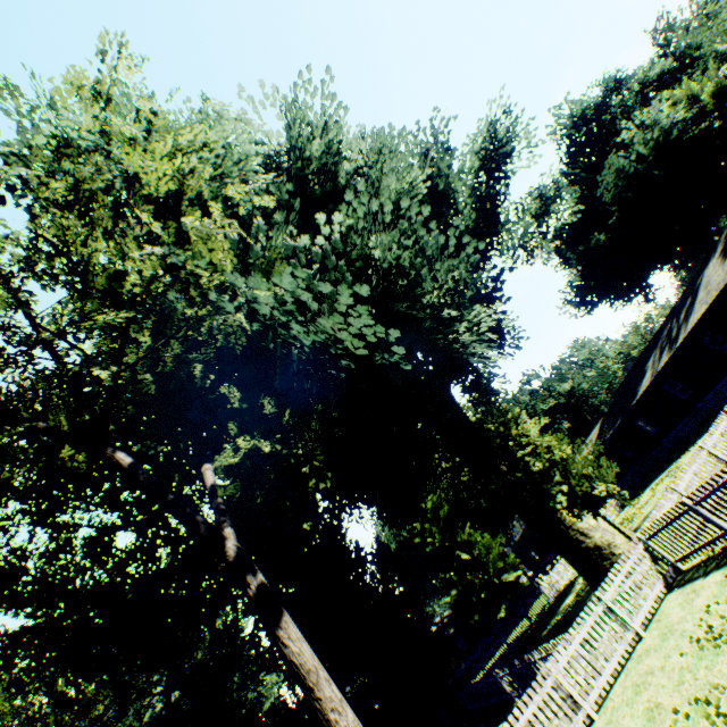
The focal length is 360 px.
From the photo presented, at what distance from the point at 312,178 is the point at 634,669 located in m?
23.5

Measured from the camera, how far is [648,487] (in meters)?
29.5

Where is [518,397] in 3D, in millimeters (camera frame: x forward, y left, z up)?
(59406, -25340, -5477)

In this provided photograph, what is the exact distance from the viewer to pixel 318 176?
20.7m

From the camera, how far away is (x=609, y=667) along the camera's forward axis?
364 inches

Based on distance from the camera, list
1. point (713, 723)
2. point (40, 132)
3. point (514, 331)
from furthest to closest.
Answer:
point (514, 331) → point (40, 132) → point (713, 723)

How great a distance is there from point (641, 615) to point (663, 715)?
418 cm

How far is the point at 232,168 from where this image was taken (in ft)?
53.6

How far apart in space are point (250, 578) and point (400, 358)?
8.27 meters

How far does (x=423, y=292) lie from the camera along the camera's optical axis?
17797mm

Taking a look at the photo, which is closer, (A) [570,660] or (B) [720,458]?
(A) [570,660]

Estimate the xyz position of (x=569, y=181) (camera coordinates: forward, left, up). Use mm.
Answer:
(41906, -23769, 21019)

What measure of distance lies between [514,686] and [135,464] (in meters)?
17.6

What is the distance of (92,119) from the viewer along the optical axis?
809 centimetres

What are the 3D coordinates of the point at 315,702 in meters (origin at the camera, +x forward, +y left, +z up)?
(6.02, 0.80, -5.62)

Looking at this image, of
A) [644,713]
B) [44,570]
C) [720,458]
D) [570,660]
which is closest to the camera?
[644,713]

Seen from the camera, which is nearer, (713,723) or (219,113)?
(713,723)

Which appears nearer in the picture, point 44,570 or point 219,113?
point 44,570

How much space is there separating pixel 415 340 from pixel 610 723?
48.4ft

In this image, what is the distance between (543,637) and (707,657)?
71.1 feet

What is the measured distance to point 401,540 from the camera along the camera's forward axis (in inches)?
2468

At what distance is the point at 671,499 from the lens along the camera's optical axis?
12.2m

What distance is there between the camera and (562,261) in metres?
46.0
